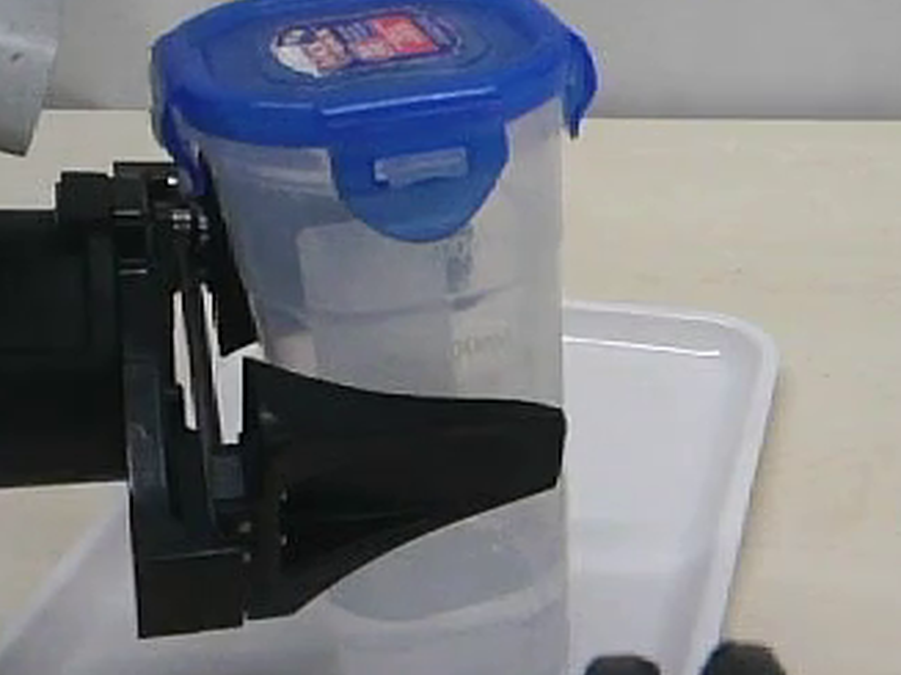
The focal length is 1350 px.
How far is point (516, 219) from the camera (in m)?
0.27
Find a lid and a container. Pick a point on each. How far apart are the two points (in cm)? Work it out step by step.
Lid: pixel (400, 75), depth ~ 25.3 cm
Container: pixel (376, 128), depth ~ 24.5 cm
Difference across the image ~ 1.2 cm
Depth difference = 25.3 - 24.5 = 0.8 cm
Straight-line distance = sqrt(difference across the image**2 + depth difference**2) = sqrt(1.2**2 + 0.8**2) = 1.4 cm
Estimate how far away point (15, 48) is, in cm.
25.5
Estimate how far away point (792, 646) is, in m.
0.39
